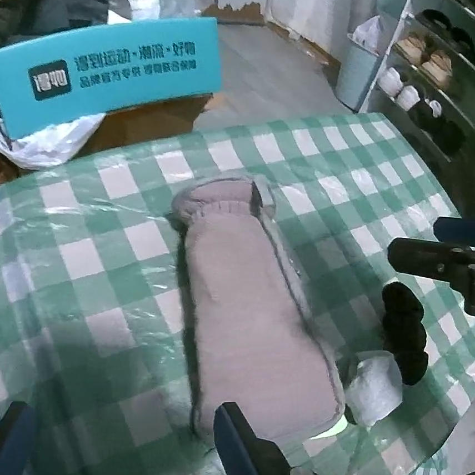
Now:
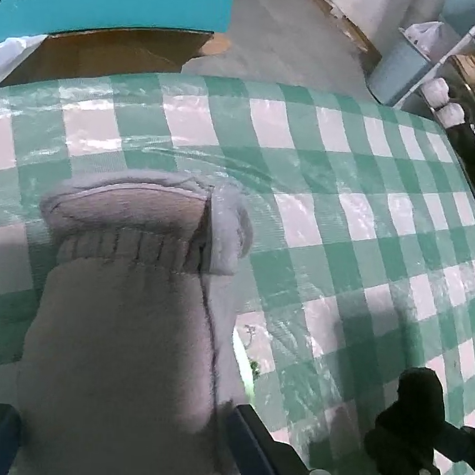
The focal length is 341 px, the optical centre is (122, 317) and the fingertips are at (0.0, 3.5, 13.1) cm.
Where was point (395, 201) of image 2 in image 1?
[357, 175]
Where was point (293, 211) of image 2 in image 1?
[294, 195]
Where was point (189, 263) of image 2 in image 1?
[253, 212]
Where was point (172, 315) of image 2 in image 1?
[256, 236]
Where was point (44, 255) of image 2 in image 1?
[170, 236]
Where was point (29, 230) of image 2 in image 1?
[158, 224]
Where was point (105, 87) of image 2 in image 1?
[176, 143]
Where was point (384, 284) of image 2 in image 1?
[363, 226]
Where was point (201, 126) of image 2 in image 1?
[231, 157]
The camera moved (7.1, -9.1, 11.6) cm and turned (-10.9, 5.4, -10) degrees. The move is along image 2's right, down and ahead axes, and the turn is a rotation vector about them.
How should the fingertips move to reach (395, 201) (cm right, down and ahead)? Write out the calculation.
In image 1: (357, 175)
Lens distortion: too large to triangulate
Depth ≈ 19.8 cm
Right of the camera ≈ 22.0 cm
Down from the camera ≈ -9.3 cm
Offset = (right, down, depth) - fingertips = (22.0, -9.3, 19.8) - (0.0, 3.5, 13.1) = (22.0, -12.8, 6.7) cm
Between the fingers? no
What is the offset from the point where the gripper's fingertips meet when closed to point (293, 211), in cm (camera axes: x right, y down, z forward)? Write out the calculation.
In image 1: (294, 195)
Lens distortion: too large to triangulate
Depth ≈ 18.8 cm
Right of the camera ≈ 10.8 cm
Down from the camera ≈ -6.7 cm
Offset = (right, down, depth) - fingertips = (10.8, -6.7, 18.8) - (0.0, 3.5, 13.1) = (10.8, -10.2, 5.7) cm
Between the fingers? no
